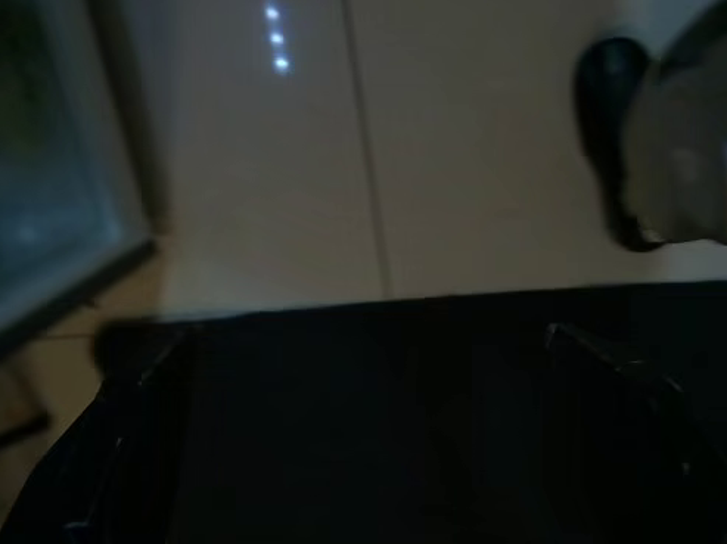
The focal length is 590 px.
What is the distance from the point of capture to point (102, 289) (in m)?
0.562

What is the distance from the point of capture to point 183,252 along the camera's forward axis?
69.0 cm

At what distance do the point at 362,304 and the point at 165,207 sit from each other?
25.4cm

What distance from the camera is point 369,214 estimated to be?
2.118 ft

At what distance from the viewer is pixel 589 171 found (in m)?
0.597

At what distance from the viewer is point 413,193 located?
0.631 m

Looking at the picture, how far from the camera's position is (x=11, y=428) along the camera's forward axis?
81.9 cm

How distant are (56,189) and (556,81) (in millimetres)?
487

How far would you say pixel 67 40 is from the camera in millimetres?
546

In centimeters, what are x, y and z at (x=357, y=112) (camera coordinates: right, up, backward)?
(-0.7, 16.5, -61.1)

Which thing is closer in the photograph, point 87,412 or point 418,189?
point 87,412

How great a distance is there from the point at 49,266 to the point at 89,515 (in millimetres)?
517

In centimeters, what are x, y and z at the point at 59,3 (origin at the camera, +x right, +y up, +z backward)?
(-28.8, 25.5, -53.9)

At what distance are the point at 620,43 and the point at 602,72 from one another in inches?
1.12

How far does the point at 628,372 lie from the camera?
86 millimetres

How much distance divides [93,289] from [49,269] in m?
0.049

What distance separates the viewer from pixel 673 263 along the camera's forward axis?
608 mm

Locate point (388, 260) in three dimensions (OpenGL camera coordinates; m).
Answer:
(0.027, 0.013, -0.660)

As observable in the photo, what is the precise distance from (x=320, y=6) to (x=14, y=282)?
38.4 centimetres
